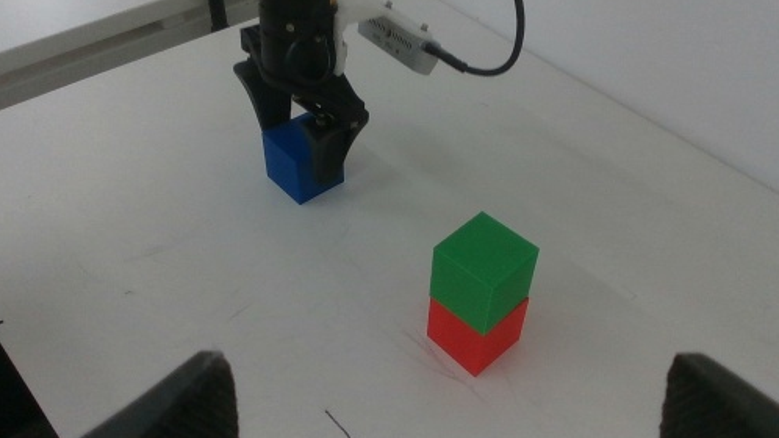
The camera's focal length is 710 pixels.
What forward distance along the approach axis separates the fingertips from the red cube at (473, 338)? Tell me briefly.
Around 32.9 centimeters forward.
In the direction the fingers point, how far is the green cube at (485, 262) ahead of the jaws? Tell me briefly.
31.6 centimeters more.
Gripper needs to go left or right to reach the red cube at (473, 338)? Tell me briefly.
Going by the photo, right.
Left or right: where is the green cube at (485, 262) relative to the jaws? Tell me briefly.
Right, I think.
